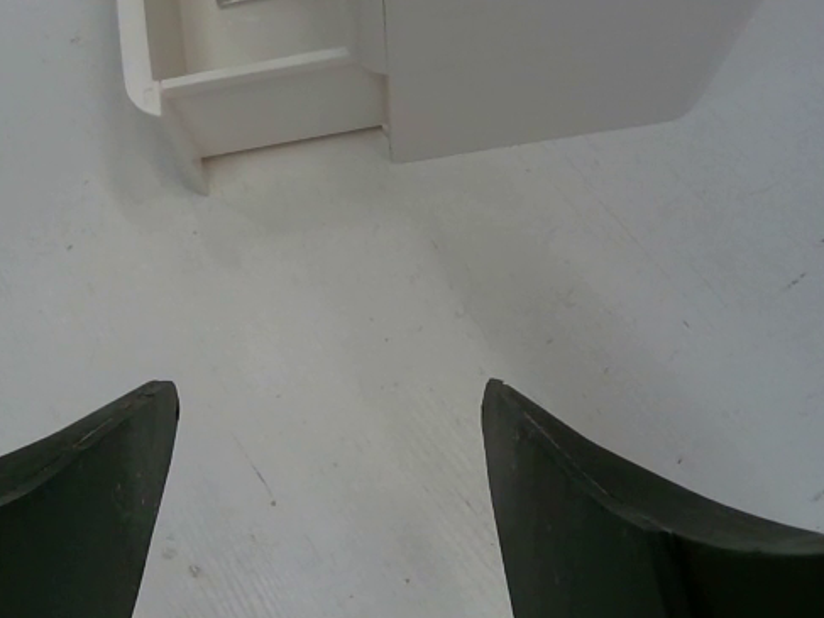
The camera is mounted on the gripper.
Prompt: Ignoring left-right and up-down, how far ahead of the fingers along the approach axis is the open drawer located at (x=271, y=97)? Use mm.
Response: About 212 millimetres, forward only.

Prompt: How far left or right of the fingertips is the open drawer located at (x=271, y=97)? Use mm.
Response: It's 37 millimetres left.

